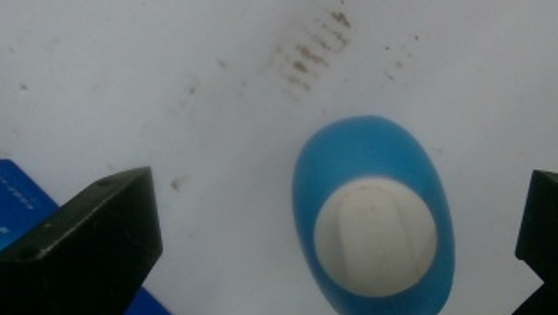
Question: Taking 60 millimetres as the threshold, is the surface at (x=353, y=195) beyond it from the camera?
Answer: Yes

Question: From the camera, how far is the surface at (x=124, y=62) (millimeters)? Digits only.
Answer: 313

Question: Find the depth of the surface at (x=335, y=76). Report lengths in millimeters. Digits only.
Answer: 283

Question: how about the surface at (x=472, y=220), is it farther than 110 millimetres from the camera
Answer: Yes

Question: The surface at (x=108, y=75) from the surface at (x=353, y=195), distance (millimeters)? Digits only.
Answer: 276

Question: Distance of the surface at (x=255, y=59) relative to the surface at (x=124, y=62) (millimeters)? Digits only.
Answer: 106

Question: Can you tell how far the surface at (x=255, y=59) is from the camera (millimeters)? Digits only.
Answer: 293

